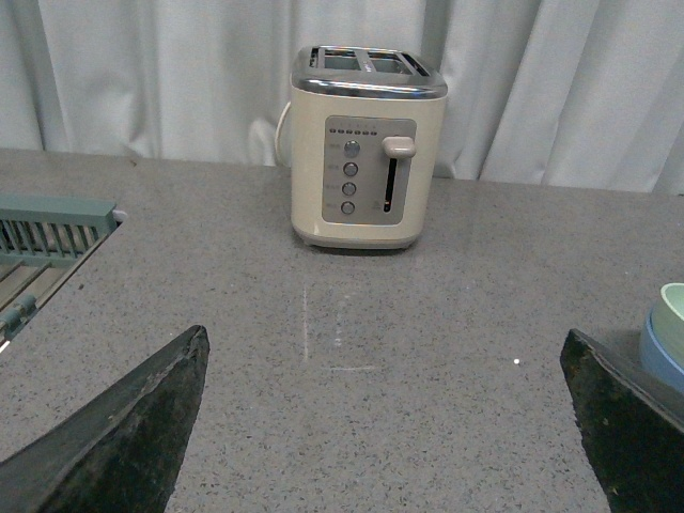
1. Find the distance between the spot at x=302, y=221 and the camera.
approx. 46.3 centimeters
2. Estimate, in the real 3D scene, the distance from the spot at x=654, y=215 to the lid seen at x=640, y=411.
not in frame
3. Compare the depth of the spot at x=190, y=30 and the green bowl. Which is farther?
the spot at x=190, y=30
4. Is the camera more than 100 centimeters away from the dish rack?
no
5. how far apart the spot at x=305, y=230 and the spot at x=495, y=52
approx. 38.6 centimeters
